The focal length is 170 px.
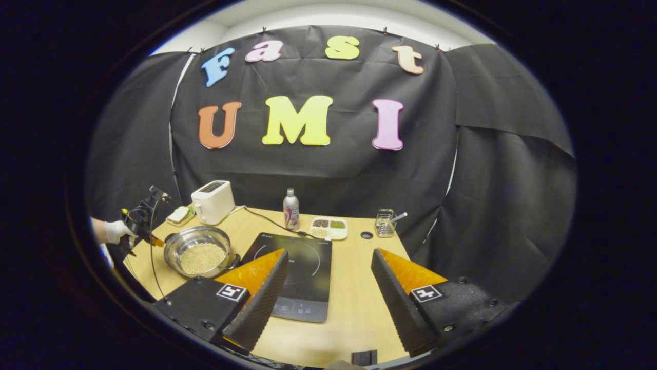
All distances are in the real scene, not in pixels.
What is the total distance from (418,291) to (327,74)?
0.942 meters

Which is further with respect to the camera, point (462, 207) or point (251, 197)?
point (251, 197)

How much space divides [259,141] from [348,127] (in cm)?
44.3

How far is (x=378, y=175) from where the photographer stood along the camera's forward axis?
0.794 meters

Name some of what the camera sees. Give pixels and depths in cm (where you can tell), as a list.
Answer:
- pale wall strip (349, 13)
- light wood bench (354, 303): 33.2 cm
- induction cooktop (300, 272): 39.2 cm

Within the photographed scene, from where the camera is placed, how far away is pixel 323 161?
782mm

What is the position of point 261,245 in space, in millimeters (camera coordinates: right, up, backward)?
(-226, -210, -479)

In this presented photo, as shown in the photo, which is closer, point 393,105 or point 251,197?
point 393,105

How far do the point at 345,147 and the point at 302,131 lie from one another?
226mm

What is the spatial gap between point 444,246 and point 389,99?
0.963 metres

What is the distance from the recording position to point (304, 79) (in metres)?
0.666

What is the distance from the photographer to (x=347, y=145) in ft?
2.480

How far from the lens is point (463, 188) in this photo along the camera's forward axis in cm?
65.3

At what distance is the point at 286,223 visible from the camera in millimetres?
663

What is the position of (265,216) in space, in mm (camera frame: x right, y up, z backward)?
(-319, -151, -766)

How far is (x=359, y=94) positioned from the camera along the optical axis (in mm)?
684

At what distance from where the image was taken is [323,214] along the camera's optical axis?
882mm
